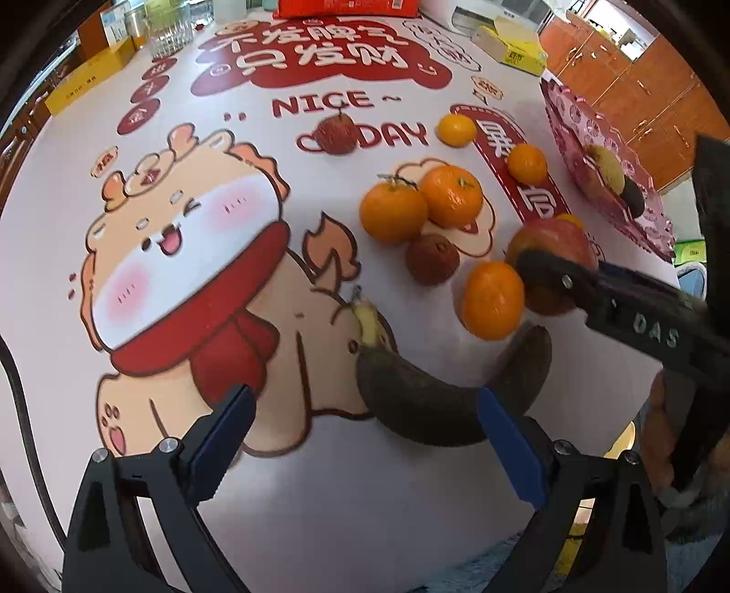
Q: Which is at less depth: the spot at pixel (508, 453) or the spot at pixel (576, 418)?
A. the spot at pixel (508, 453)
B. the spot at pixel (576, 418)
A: A. the spot at pixel (508, 453)
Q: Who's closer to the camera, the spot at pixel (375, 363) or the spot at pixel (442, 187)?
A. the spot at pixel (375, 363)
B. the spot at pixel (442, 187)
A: A. the spot at pixel (375, 363)
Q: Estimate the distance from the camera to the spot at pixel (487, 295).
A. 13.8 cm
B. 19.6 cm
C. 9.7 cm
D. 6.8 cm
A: A. 13.8 cm
